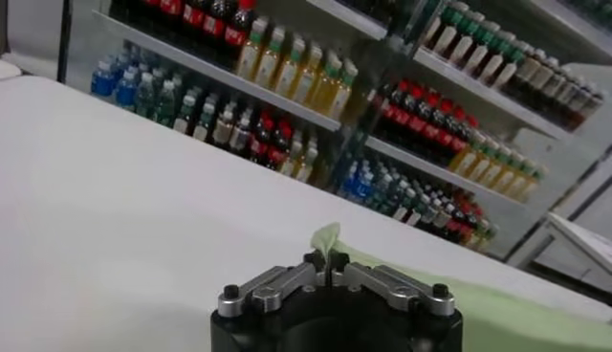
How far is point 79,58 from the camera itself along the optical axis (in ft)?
3.61

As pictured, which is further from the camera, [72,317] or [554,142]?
[554,142]

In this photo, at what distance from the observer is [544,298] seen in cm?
58.9

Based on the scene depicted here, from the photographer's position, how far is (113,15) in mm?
1008

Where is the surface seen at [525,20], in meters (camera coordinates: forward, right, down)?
(1.311, 0.920, -0.662)

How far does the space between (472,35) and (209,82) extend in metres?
1.05

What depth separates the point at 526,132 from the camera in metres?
1.64

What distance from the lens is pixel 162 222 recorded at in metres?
0.32

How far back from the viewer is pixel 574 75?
1232 mm

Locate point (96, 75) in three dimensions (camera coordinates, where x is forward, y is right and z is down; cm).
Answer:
(107.7, -73.4, -35.5)

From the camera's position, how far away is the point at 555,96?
1.27m

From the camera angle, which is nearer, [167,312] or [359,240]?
[167,312]

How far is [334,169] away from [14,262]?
3.312ft

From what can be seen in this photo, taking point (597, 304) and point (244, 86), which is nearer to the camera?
point (597, 304)

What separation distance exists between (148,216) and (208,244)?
0.07 m

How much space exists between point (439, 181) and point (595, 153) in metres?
0.62

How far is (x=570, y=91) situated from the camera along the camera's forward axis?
125.9 centimetres

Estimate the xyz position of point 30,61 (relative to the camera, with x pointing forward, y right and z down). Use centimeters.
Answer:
(162.0, -144.7, -60.3)

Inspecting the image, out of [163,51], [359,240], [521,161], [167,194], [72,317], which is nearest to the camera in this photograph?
[72,317]

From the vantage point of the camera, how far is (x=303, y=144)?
1.34 metres

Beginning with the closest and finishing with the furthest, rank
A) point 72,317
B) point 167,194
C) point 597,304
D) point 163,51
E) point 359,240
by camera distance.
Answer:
point 72,317, point 167,194, point 359,240, point 597,304, point 163,51

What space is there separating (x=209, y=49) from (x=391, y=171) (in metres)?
0.92

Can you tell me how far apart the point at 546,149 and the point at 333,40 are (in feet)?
3.75
